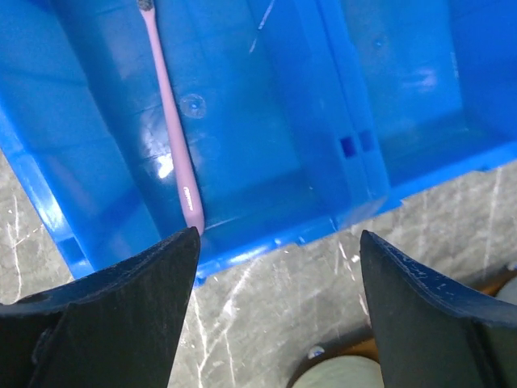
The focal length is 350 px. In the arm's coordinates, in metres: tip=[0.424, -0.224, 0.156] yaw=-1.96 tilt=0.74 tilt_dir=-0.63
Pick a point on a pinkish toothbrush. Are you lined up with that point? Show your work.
Pinkish toothbrush: pixel (173, 121)
Spot straight below the gripper: (249, 188)
Gap right in the picture ~ -0.055 m
Gap up in the picture ~ 0.051 m
Picture right, in the arm's axes = (cos(yaw), sin(yaw)) = (cos(-1.96), sin(-1.96)) = (-0.379, -0.925)
Picture up, in the arm's axes = (-sin(yaw), cos(yaw)) = (0.925, -0.379)
Move = gap right * picture right + gap up * picture up = -0.055 * (-0.379, -0.925) + 0.051 * (0.925, -0.379) = (0.068, 0.032) m
New position = tip + move = (0.424, -0.224) + (0.068, 0.032) = (0.492, -0.192) m
Distance to move = sqrt(0.068**2 + 0.032**2) = 0.075 m
Lined up (within 0.02 m)? 0.075 >= 0.02, so no
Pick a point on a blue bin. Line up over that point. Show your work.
Blue bin: pixel (340, 97)
Spot straight below the gripper: (249, 188)
Gap right in the picture ~ 0.035 m
Gap up in the picture ~ 0.061 m
Picture right, in the arm's axes = (cos(yaw), sin(yaw)) = (cos(-1.96), sin(-1.96)) = (-0.379, -0.925)
Picture up, in the arm's axes = (-sin(yaw), cos(yaw)) = (0.925, -0.379)
Move = gap right * picture right + gap up * picture up = 0.035 * (-0.379, -0.925) + 0.061 * (0.925, -0.379) = (0.043, -0.055) m
New position = tip + move = (0.424, -0.224) + (0.043, -0.055) = (0.467, -0.279) m
Distance to move = sqrt(0.043**2 + (-0.055)**2) = 0.070 m
Lined up to begin with (within 0.02 m)? 0.070 >= 0.02, so no
